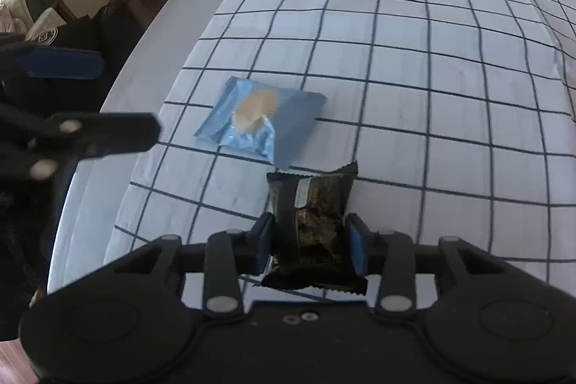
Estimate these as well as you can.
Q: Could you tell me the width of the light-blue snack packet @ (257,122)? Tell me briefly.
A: 4.9 centimetres or so.
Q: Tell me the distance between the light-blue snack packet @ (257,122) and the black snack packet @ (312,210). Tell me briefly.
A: It's about 8.7 centimetres.
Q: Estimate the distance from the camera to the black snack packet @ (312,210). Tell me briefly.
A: 12.8 centimetres or so.
